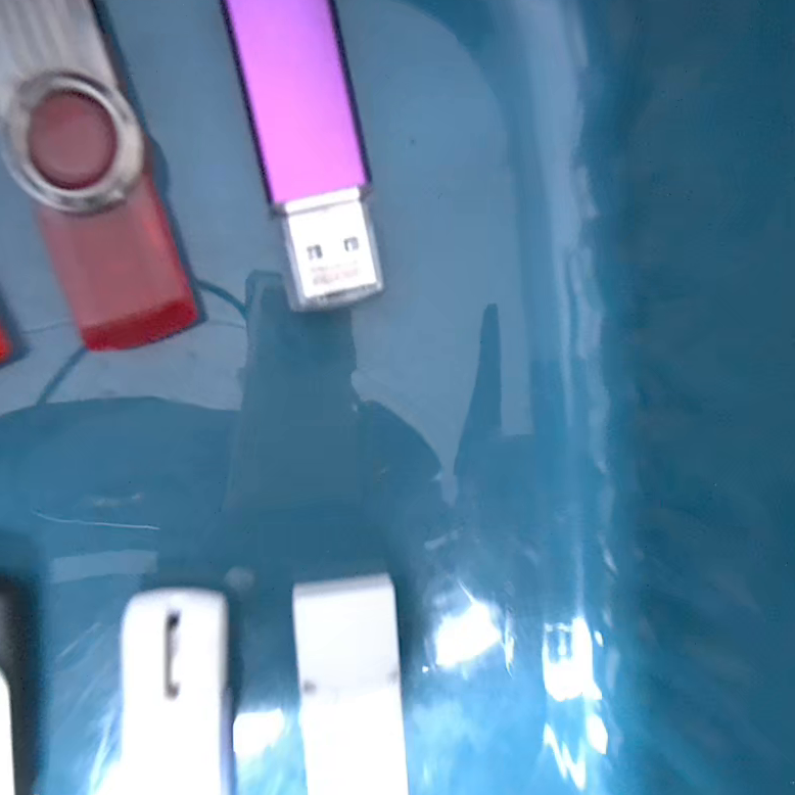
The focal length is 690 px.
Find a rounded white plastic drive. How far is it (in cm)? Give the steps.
Position in the image: (176, 761)
Edges: (115, 767), (234, 767)
Span in pixels = 234 - 115 = 119 px
Real span ~ 1.9 cm
Distance from the camera = focal length * real span / span in pixels = 690 * 1.9 / 119 = 11.0 cm
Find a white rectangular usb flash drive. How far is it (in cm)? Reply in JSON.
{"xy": [355, 720], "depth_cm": 12.0}
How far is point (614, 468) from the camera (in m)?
0.124
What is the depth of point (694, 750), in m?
0.118
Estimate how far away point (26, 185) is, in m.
0.097
